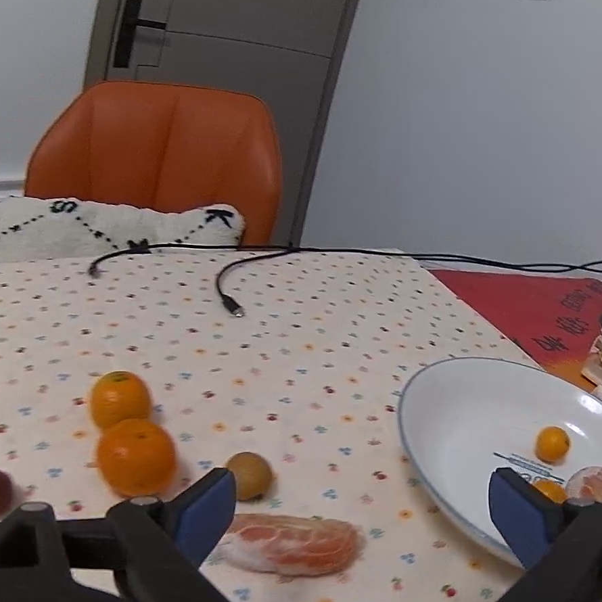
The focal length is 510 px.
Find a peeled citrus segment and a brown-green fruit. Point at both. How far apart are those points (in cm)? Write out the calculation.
Peeled citrus segment: at (295, 542), depth ~ 22.2 cm
Brown-green fruit: at (249, 475), depth ~ 25.6 cm
Offset across the image ~ 3.7 cm
Depth offset = 25.6 - 22.2 = 3.4 cm
Distance = sqrt(offset across the image**2 + depth offset**2) = sqrt(3.7**2 + 3.4**2) = 5.0 cm
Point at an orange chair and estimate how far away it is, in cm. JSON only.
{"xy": [160, 156], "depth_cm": 82.9}
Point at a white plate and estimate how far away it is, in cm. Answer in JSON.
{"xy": [458, 393], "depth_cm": 36.4}
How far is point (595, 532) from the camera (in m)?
0.086
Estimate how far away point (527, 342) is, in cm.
54.8
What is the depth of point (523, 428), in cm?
37.3
